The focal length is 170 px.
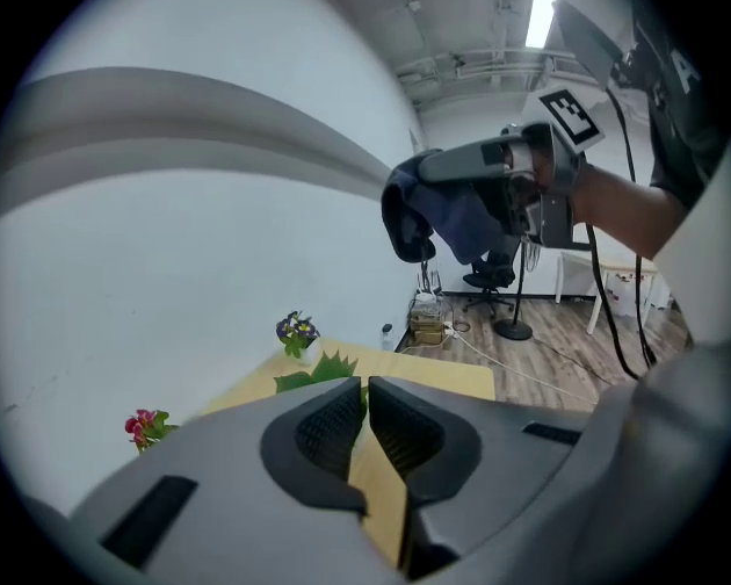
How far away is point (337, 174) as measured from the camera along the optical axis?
0.74 m

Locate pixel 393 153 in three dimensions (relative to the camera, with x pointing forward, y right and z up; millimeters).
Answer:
(963, 186, 911)

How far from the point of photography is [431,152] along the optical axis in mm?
147

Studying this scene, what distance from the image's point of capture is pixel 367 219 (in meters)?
1.00

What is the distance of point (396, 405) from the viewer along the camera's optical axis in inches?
3.13

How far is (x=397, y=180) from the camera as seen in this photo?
143 millimetres

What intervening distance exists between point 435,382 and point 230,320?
1.747ft

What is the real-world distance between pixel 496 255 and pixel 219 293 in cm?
257.0

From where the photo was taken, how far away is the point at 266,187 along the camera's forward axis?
1.482 feet

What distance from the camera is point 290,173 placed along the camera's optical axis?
1.704ft

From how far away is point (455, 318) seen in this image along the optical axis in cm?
195.9

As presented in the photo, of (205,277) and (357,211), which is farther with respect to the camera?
(357,211)

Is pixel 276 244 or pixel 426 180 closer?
pixel 426 180

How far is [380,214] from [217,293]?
41.79 inches

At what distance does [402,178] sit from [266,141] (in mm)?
588

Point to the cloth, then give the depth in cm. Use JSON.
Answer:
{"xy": [441, 218], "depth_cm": 14.4}

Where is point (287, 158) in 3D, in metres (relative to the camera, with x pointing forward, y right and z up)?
(0.496, -0.275, 0.472)

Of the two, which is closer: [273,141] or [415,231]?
[415,231]
